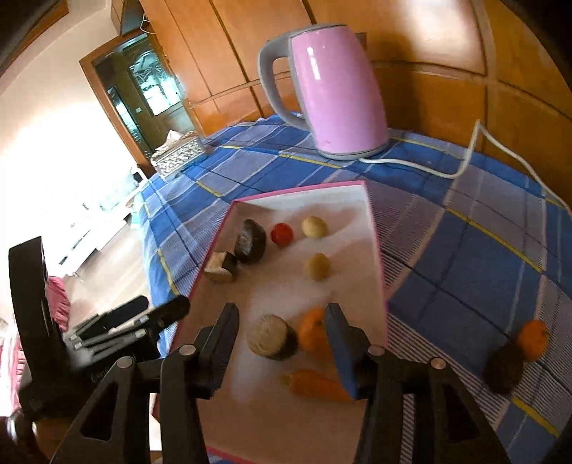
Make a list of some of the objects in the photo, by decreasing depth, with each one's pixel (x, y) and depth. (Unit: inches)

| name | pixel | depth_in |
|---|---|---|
| silver tissue box | [169, 161] | 22.8 |
| pink electric kettle | [338, 92] | 10.3 |
| small red tomato | [281, 234] | 9.7 |
| small yellow ball | [312, 227] | 9.4 |
| white box with pink rim | [323, 247] | 9.4 |
| small yellow ball | [318, 268] | 7.9 |
| brown cylindrical food piece | [270, 337] | 6.3 |
| orange fruit | [312, 340] | 5.7 |
| orange carrot | [306, 383] | 5.3 |

